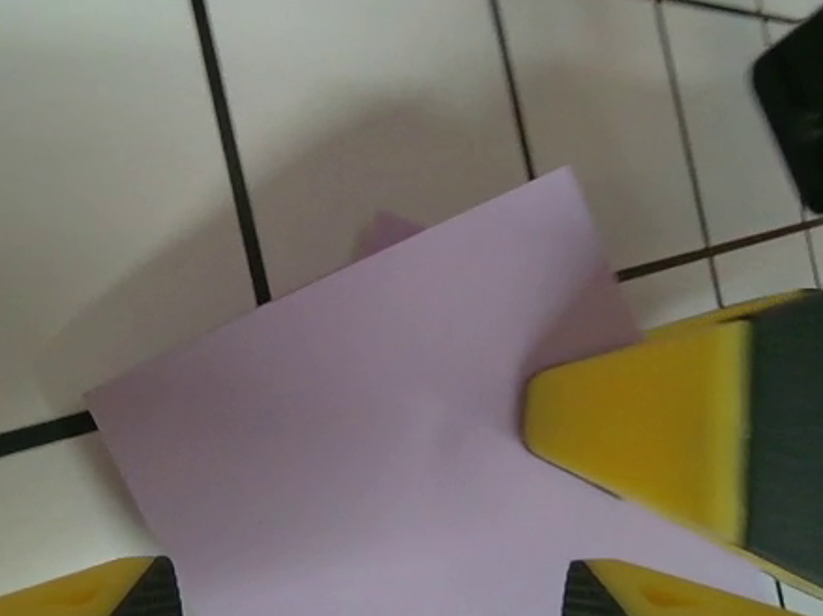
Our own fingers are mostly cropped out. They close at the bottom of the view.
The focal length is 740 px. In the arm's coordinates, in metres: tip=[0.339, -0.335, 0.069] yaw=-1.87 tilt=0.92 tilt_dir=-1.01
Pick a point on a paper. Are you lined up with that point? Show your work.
Paper: at (370, 542)
Going straight down, the gripper lands at: (190, 555)
Error right in the picture ≈ 0.030 m
Error up in the picture ≈ 0.002 m
Picture right, in the arm's axes = (cos(yaw), sin(yaw)) = (cos(-1.87), sin(-1.87)) = (-0.295, -0.956)
Picture up, in the arm's axes = (-sin(yaw), cos(yaw)) = (0.956, -0.295)
Move = error right × picture right + error up × picture up = 0.030 × (-0.295, -0.956) + 0.002 × (0.956, -0.295) = (-0.007, -0.029) m
New position = tip + move = (0.339, -0.335) + (-0.007, -0.029) = (0.332, -0.364) m
Length of the move = √((-0.007)² + (-0.029)²) = 0.030 m
Lined up (within 0.02 m)? 0.030 ≥ 0.02, so no
